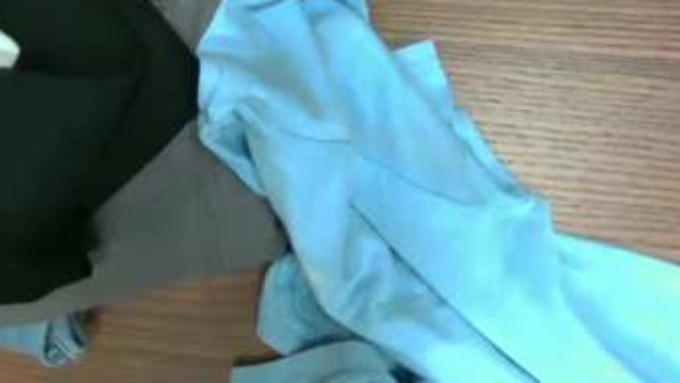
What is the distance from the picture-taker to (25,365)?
33.8cm

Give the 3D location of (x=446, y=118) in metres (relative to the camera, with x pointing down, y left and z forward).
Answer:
(-0.035, -0.050, 0.325)

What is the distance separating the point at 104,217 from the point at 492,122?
190 millimetres

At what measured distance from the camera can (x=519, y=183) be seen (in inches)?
13.07

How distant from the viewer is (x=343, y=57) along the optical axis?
0.977 feet

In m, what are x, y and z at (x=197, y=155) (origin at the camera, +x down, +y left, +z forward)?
(-0.016, 0.062, 0.278)

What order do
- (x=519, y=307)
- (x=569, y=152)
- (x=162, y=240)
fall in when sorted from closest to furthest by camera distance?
(x=162, y=240)
(x=519, y=307)
(x=569, y=152)

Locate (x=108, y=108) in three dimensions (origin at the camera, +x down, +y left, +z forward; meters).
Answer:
(-0.031, 0.087, 0.238)

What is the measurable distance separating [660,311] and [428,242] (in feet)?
0.393

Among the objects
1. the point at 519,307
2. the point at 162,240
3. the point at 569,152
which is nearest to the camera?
the point at 162,240

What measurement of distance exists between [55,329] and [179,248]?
0.079m

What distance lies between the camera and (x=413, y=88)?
314 millimetres

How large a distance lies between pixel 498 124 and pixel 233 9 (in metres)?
0.151

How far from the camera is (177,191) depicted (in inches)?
11.02

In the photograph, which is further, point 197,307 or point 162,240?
point 197,307

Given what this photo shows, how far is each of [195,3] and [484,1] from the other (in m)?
0.146

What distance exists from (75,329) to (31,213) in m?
0.088

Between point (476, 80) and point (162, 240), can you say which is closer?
point (162, 240)

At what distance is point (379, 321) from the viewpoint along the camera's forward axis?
1.024 feet

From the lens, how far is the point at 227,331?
33.7 centimetres

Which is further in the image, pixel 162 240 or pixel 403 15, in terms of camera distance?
pixel 403 15

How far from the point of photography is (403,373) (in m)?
0.319

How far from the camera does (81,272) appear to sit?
0.259 m
